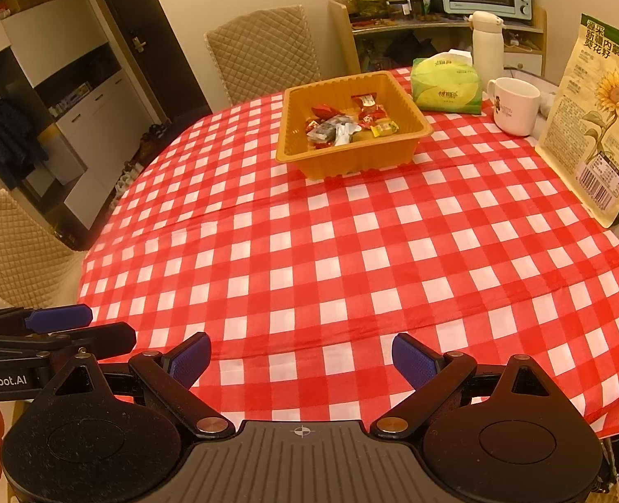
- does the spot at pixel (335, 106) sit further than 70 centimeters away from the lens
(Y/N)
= N
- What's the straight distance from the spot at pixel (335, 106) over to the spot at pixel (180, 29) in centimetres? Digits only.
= 109.7
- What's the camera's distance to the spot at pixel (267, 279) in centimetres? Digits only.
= 35.5
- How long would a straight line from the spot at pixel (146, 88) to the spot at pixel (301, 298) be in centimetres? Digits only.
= 298.6
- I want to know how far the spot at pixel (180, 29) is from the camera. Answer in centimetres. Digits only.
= 106.4
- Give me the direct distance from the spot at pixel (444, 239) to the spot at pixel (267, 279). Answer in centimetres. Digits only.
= 20.7
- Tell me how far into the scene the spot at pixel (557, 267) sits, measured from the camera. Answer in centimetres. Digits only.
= 26.0
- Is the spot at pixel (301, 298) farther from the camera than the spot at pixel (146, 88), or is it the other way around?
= spot at pixel (146, 88)
